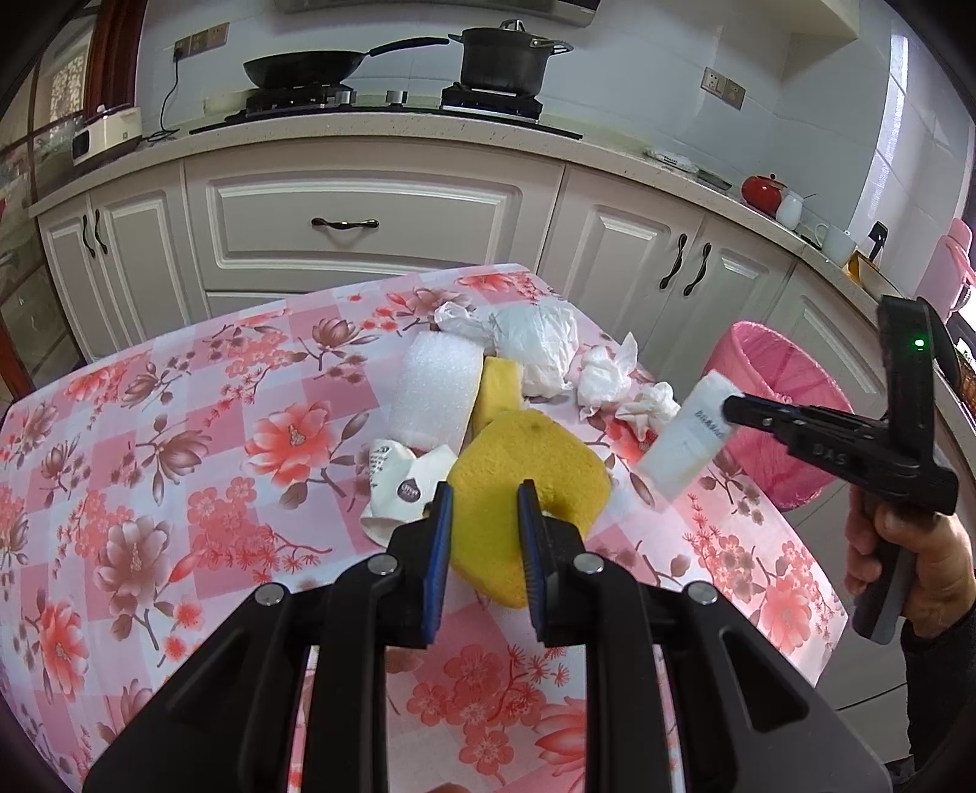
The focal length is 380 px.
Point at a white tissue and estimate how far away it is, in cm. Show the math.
Pixel: (438, 381)
Edges: (398, 381), (473, 402)
Apparent size = √((473 − 398)² + (402 − 381)²) = 78 px
Actual size ≈ 5.0 cm
Depth = focal length × actual size ÷ apparent size = 380 × 5.0 ÷ 78 = 24.4 cm
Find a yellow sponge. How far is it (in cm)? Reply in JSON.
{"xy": [523, 444], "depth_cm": 13.4}
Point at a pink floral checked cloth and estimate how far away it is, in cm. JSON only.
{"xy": [191, 469], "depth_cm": 21.8}
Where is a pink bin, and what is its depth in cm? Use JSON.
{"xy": [747, 367], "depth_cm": 32.2}
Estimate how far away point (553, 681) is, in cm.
17.2
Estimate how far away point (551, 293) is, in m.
0.48
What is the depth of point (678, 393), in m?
0.93
